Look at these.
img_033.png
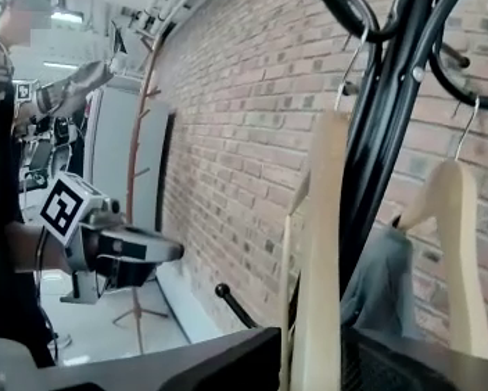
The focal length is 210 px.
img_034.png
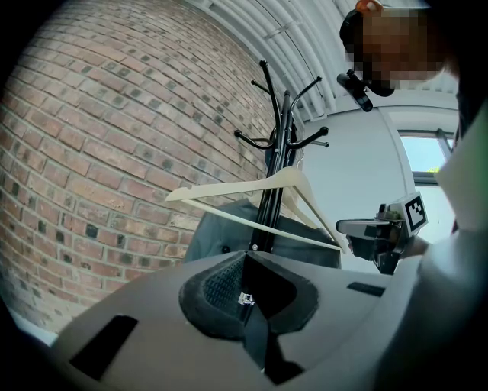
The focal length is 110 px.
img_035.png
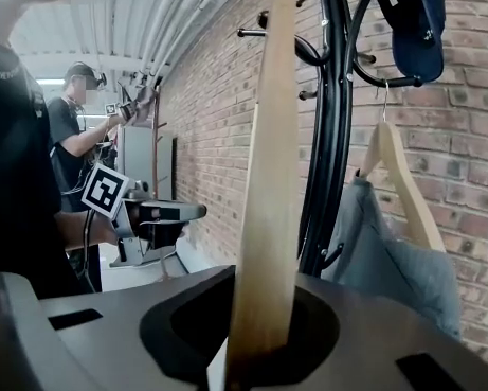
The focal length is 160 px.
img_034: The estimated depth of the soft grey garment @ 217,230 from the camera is 35.9 centimetres.
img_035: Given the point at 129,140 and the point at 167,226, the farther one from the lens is the point at 129,140.
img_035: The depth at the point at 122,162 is 131.1 centimetres.
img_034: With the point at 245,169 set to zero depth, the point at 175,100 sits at -27.9 centimetres.
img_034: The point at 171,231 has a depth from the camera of 36.6 centimetres.
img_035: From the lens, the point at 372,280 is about 13.9 centimetres away.
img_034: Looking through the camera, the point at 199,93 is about 40.1 centimetres away.
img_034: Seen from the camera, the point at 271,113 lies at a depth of 79.2 centimetres.
